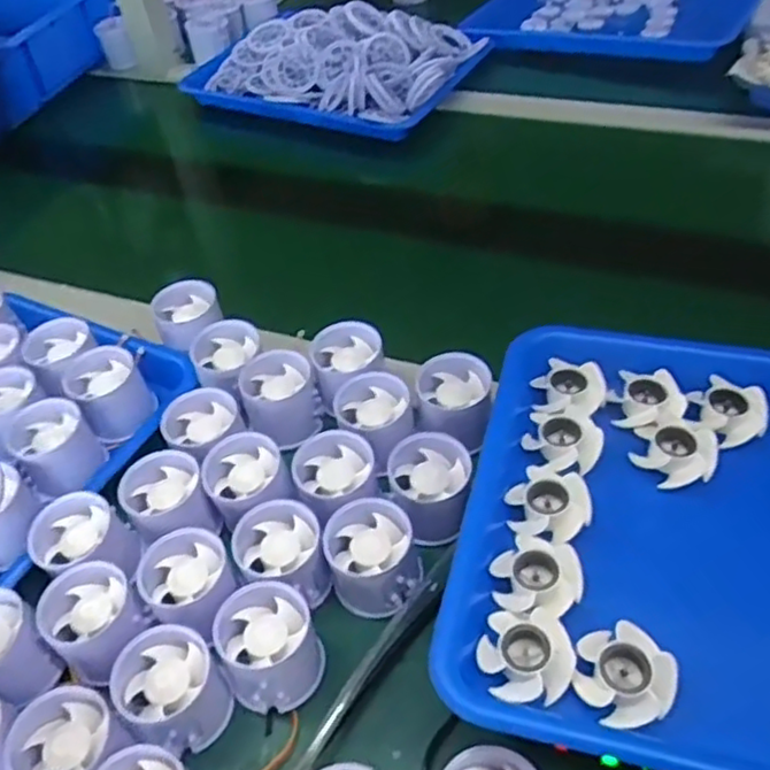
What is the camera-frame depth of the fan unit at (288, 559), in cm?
45.8
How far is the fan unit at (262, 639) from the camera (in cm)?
42.4
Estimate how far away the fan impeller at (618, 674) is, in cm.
34.3
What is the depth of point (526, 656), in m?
0.345
